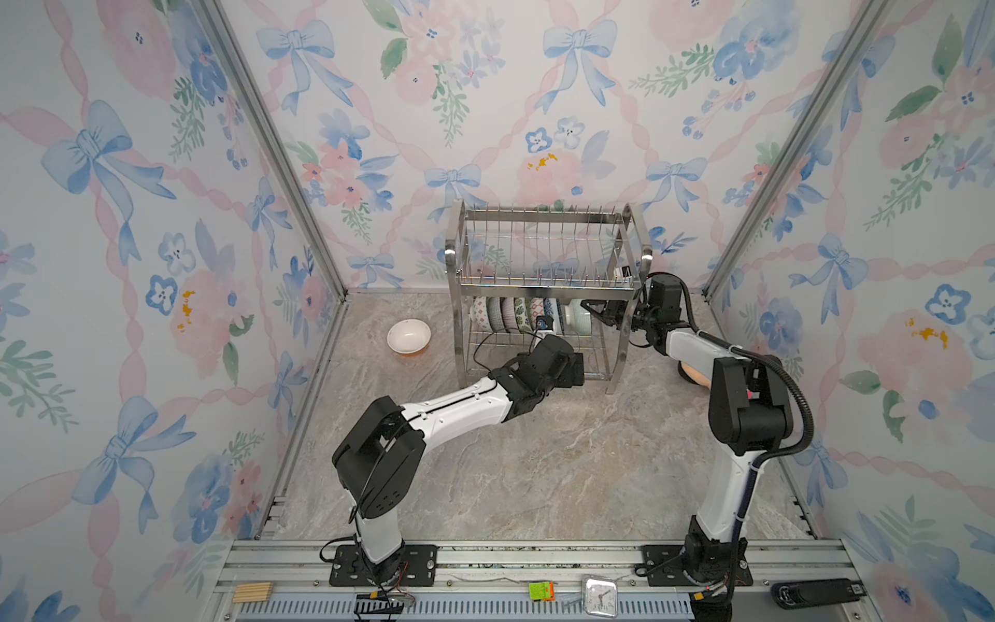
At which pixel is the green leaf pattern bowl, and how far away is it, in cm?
(521, 309), 101.9 cm
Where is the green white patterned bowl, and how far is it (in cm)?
(481, 322), 102.5 cm
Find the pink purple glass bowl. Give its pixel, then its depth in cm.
(510, 323), 102.5 cm
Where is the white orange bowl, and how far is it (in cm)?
(411, 338), 108.4 cm
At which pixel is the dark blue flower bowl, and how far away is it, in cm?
(496, 314), 102.2 cm
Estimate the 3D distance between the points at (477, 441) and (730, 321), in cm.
86.0
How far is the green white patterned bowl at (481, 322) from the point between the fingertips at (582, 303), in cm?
26.7
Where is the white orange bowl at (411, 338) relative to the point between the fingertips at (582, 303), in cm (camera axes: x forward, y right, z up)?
13.3, -45.1, -8.8
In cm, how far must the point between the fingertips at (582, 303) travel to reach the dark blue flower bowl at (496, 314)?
22.6
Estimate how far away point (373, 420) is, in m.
0.486
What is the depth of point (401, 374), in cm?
103.8
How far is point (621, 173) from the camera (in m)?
0.981
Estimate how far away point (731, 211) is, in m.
1.049
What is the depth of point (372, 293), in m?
1.232
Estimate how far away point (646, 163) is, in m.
0.956
